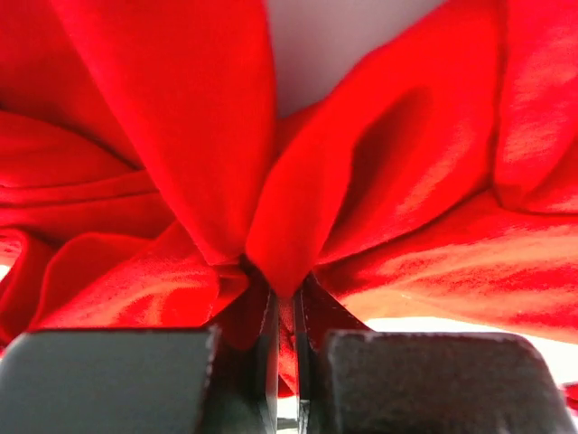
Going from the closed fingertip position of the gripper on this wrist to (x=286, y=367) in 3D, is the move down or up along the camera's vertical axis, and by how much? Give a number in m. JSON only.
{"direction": "down", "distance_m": 0.034}

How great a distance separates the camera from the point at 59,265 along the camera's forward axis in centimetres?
13.1

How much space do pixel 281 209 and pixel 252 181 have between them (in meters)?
0.013

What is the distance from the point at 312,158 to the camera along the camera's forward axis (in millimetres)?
111

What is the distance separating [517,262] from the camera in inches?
5.57

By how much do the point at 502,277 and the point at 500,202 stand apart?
1.51 inches

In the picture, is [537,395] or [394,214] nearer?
[537,395]

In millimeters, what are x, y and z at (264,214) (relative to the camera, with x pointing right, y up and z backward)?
(-9, 3, -120)

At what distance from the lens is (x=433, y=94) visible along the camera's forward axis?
10.2 centimetres

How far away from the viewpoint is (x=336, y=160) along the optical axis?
112mm

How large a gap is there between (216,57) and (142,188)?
0.055 m

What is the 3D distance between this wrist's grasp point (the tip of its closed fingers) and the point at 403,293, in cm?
5.2

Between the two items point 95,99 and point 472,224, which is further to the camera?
point 472,224

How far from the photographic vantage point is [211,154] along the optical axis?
0.108 meters

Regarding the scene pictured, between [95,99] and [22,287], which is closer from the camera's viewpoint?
[95,99]

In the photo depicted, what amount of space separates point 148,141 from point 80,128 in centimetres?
2.7

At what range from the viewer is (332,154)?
0.364 ft

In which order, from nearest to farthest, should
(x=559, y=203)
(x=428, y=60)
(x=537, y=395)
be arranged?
(x=537, y=395)
(x=428, y=60)
(x=559, y=203)

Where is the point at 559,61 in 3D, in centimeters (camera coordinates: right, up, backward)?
(6.9, 4.2, -9.0)

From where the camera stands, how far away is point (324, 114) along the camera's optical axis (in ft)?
0.346

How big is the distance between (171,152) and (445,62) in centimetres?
8.2

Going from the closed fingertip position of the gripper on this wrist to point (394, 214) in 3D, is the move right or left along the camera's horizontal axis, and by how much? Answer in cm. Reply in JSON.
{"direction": "right", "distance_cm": 3.7}

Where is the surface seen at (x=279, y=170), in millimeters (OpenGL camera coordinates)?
(-4, 17, -114)

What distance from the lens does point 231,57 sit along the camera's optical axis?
0.092m

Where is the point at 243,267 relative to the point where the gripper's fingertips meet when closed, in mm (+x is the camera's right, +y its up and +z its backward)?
(-16, 1, 18)

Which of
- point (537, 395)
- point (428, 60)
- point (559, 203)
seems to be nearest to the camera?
point (537, 395)

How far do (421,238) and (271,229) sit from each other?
0.058m
